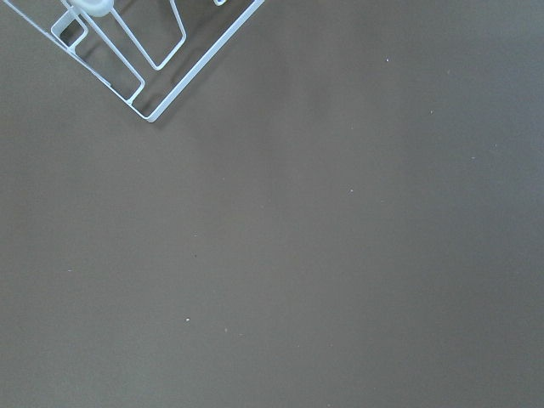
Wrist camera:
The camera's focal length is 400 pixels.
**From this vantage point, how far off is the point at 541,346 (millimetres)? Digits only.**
377

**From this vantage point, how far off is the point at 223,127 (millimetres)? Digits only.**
386

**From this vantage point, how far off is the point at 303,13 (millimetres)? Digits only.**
387

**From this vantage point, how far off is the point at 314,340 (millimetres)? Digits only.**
380

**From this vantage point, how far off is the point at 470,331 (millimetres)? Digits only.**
378

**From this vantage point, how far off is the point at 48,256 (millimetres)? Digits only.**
385

